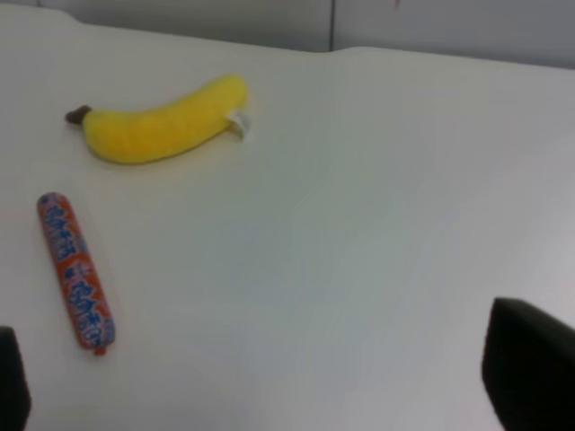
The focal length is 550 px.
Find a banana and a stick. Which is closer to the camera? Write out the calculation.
Banana: pixel (157, 124), depth ≈ 52.5 cm
Stick: pixel (76, 270), depth ≈ 43.5 cm
Comparison: 43.5 < 52.5
Closer: stick
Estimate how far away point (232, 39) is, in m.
0.729
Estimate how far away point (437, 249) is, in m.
0.473
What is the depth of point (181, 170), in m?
0.539
